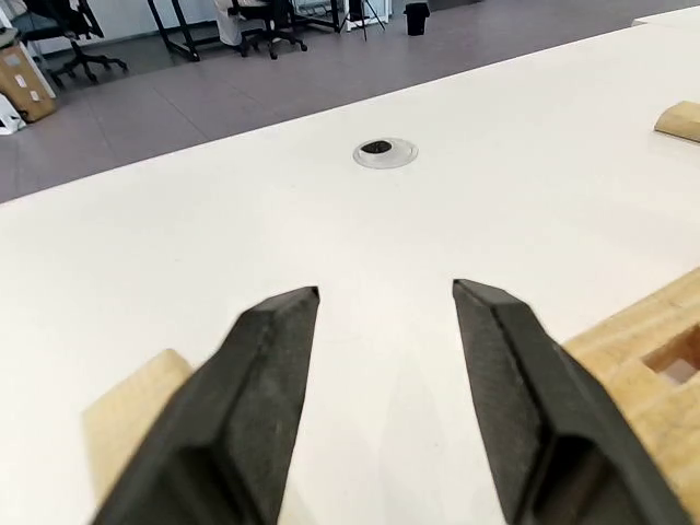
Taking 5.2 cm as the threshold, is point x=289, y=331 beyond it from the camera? yes
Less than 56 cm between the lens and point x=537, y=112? yes
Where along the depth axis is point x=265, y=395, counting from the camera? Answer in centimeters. approximately 6.3 cm
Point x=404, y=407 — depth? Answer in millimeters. approximately 150 mm
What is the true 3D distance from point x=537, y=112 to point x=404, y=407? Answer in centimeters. approximately 35.7 cm
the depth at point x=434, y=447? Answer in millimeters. approximately 138 mm
